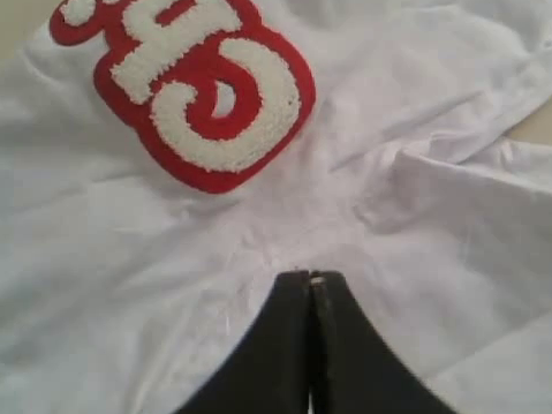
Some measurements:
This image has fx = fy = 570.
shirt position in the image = (459, 257)
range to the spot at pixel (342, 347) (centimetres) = 8.7
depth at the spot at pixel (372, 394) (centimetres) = 7.5
